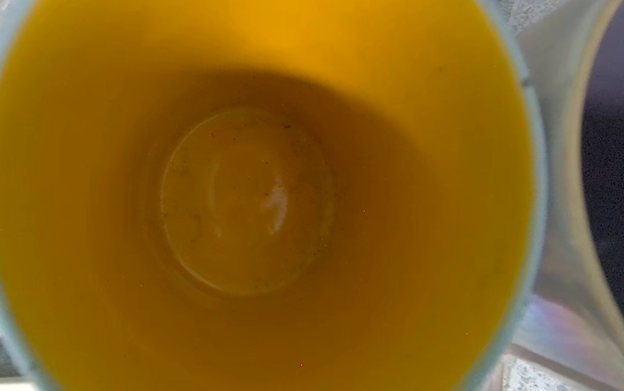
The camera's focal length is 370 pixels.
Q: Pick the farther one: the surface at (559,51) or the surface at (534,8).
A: The surface at (534,8).
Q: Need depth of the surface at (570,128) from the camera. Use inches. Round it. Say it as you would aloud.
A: Two inches.
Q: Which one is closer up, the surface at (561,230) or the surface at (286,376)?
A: The surface at (561,230).
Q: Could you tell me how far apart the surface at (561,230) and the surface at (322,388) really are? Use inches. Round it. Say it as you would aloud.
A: Two inches.
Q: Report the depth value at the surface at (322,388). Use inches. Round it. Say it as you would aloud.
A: Three inches.
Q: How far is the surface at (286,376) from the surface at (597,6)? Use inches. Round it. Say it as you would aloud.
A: Three inches.
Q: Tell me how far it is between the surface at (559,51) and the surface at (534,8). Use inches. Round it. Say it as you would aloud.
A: Six inches.
